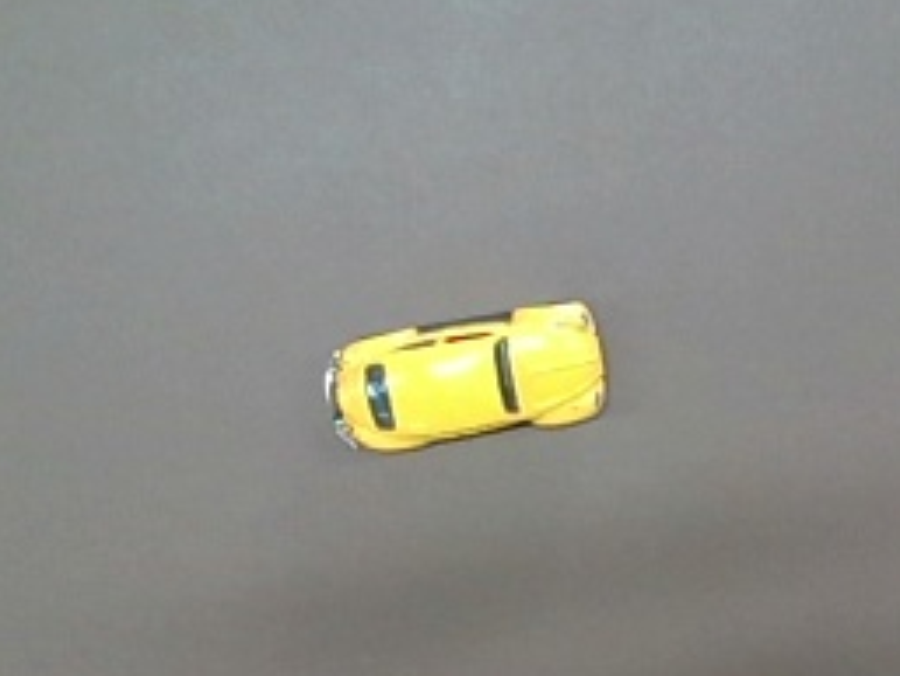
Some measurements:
What's the minimum gripper opening that fits around the yellow beetle car at (442,380)?
Roughly 0.045 metres.
I'd like the distance from the camera to the yellow beetle car at (442,380).
Approximately 0.519 metres.
How long would the yellow beetle car at (442,380) be if I held it up to a ruler?
That's around 0.109 metres.
